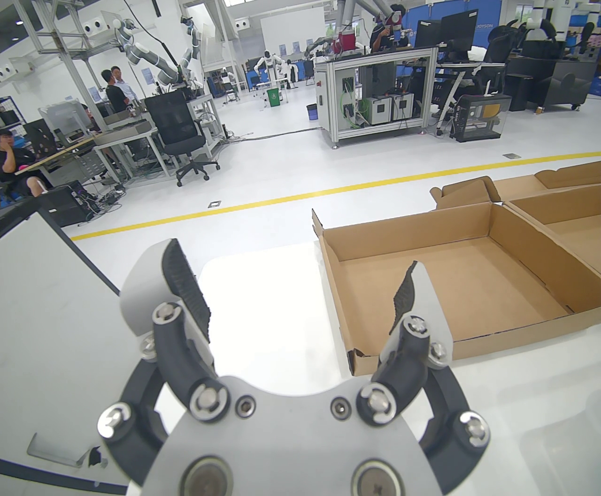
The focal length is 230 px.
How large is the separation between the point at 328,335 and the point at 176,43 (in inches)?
211.43

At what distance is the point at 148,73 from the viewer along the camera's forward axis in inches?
135.09

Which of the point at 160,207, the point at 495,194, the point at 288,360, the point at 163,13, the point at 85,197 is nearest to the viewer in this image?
the point at 288,360

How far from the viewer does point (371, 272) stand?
0.395 meters

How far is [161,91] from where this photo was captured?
3.093 meters

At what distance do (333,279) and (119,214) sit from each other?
10.714 ft

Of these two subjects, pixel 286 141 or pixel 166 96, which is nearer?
pixel 166 96

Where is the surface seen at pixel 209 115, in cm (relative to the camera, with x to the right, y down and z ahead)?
(-142.5, -230.5, 374.7)

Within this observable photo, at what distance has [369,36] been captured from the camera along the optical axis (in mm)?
2920

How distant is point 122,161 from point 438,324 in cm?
463.7

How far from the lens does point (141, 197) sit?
2926mm

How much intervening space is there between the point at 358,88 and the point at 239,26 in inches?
187.68

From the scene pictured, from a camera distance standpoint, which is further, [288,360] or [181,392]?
[288,360]

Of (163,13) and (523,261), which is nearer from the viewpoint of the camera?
(523,261)

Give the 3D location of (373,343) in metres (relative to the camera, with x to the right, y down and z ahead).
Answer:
(0.109, 0.124, 0.299)

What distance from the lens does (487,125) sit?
2503mm

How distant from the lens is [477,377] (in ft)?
0.801

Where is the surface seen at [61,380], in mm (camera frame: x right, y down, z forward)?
(-388, 217, 342)

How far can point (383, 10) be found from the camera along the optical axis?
93.13 inches

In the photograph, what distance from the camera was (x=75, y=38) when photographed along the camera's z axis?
3077 mm

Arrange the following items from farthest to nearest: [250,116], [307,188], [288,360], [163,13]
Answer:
[250,116], [163,13], [307,188], [288,360]

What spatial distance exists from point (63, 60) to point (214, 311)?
506.3cm

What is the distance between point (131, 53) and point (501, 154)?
4453 millimetres
